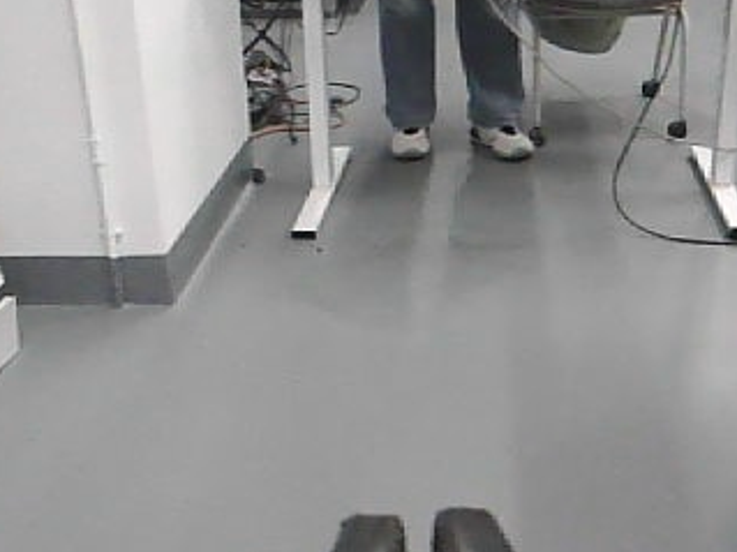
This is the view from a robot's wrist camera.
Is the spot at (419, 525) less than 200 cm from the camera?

yes

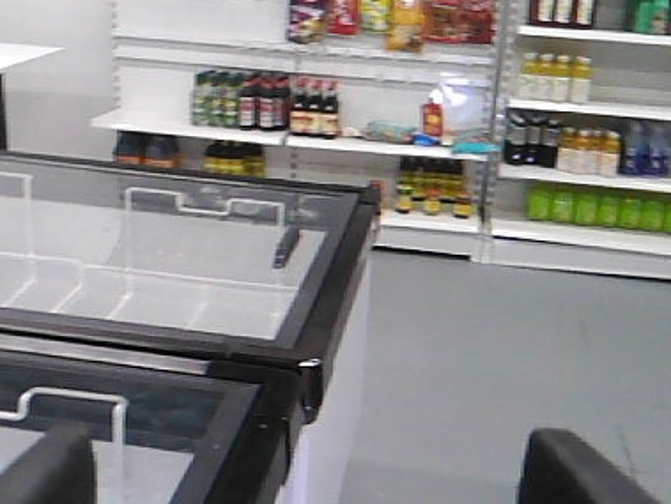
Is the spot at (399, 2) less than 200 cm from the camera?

no

